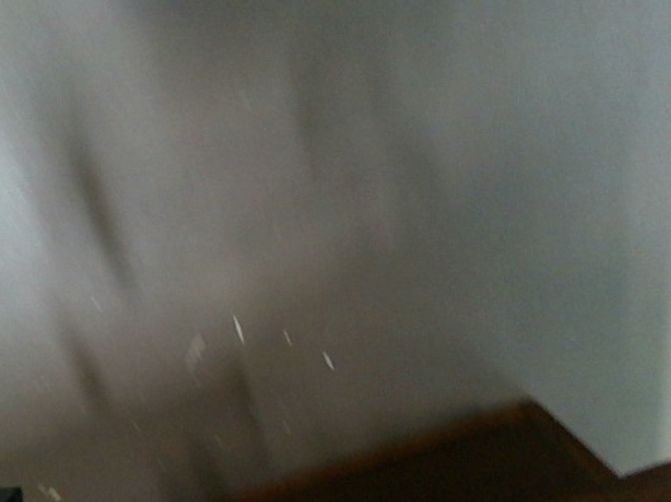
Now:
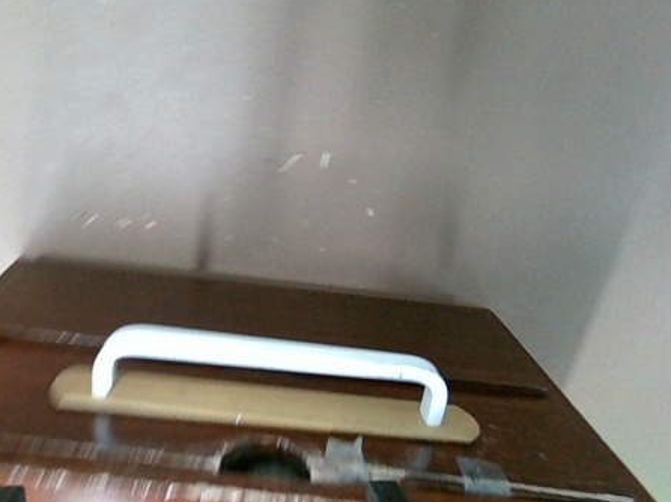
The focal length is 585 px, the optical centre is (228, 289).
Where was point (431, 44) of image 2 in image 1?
[311, 132]
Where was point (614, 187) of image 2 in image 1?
[631, 194]
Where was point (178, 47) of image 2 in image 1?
out of view
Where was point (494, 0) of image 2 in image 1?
[371, 40]
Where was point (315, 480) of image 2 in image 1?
out of view
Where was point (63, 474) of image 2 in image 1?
out of view
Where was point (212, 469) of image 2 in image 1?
out of view
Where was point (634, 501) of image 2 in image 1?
out of view
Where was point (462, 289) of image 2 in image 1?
[485, 390]
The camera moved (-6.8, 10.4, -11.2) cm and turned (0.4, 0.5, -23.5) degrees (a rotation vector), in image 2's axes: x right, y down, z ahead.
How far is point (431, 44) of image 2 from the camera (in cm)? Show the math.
Same point in image 1: (311, 132)
Lens distortion: small
With the camera's turn undone = (311, 132) rotated by (-0.4, -0.5, 23.5) degrees = (360, 181)
Parallax in y = 181 - 44 = 137 px
Pixels from centre = 181 - 289 = -108 px
Depth = (focal length * move down - pixels from centre * move ahead) / parallax = (585 * 10.4 - (-108) * (-11.2)) / 137 = (6084 - 1209.6) / 137 = 4874.4 / 137 = 35.6 cm
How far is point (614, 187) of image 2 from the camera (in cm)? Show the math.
Same point in image 1: (631, 194)
Lens distortion: small
With the camera's turn undone = (631, 194) rotated by (-0.4, -0.5, 23.5) degrees = (627, 365)
Parallax in y = 365 - 187 = 178 px
Pixels from centre = 365 - 289 = 76 px
Depth = (focal length * move down - pixels from centre * move ahead) / parallax = (585 * 10.4 - 76 * (-11.2)) / 178 = (6084 - (-851.2)) / 178 = 6935.2 / 178 = 39.0 cm
